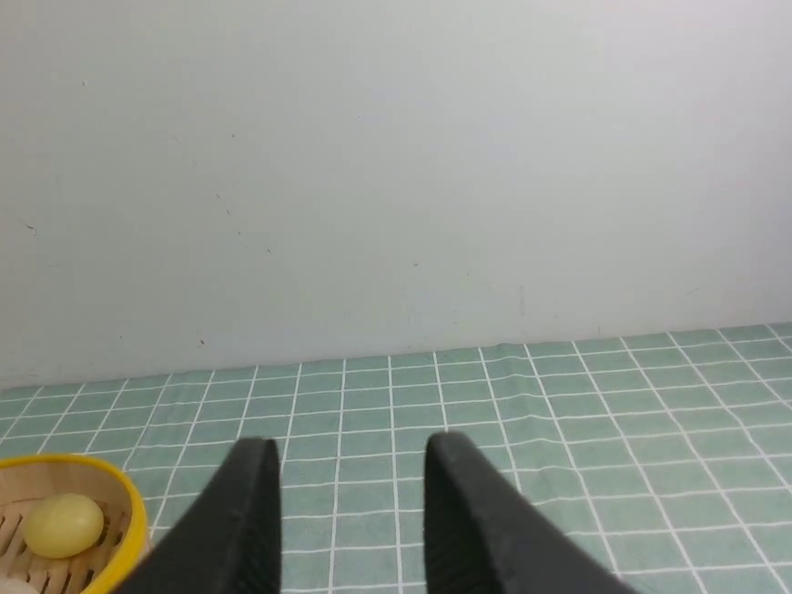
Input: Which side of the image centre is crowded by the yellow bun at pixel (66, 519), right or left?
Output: left
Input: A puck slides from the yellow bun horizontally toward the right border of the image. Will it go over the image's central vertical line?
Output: yes
